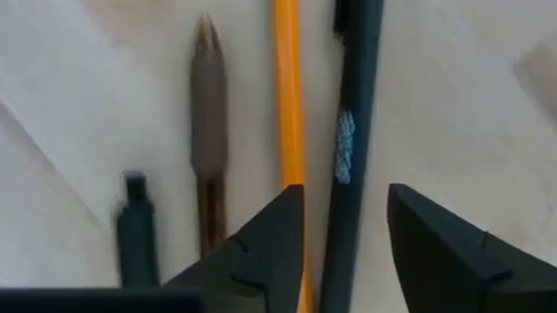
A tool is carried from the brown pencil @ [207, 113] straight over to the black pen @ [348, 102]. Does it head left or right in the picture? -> right
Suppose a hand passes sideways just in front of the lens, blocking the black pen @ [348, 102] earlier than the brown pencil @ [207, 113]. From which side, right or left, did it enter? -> right
